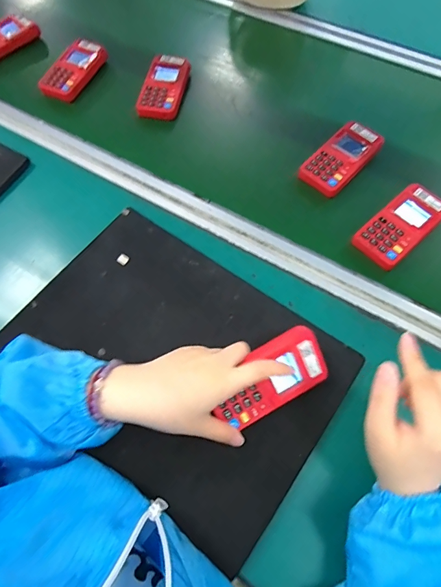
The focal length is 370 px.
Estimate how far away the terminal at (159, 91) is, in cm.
59.0
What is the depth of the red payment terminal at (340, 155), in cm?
51.8
